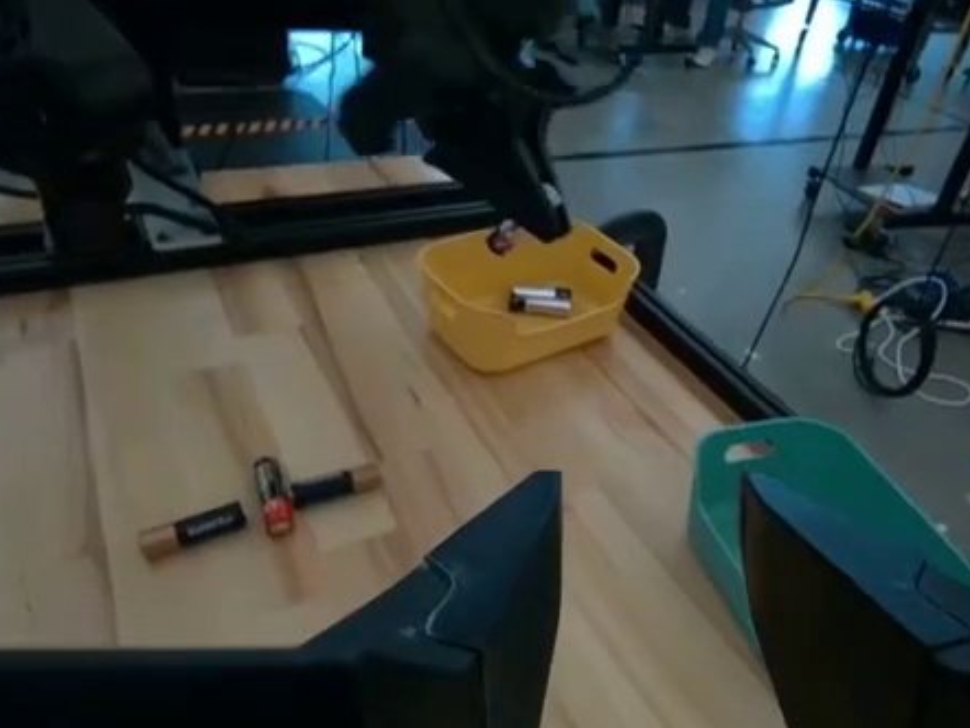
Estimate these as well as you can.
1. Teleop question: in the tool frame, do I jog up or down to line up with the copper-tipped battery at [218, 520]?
down
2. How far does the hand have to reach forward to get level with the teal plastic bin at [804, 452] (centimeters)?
28.6 cm
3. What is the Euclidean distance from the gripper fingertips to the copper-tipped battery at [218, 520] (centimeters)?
32.2 cm
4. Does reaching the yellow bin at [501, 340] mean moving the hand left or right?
left
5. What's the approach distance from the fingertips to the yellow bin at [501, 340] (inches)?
14.5 in
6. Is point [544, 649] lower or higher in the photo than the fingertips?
lower
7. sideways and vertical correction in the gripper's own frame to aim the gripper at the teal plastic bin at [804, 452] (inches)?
right: 4.8 in, then down: 5.3 in
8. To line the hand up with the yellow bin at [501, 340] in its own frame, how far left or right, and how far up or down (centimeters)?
left: 6.4 cm, then down: 9.1 cm
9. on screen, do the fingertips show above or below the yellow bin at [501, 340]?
below
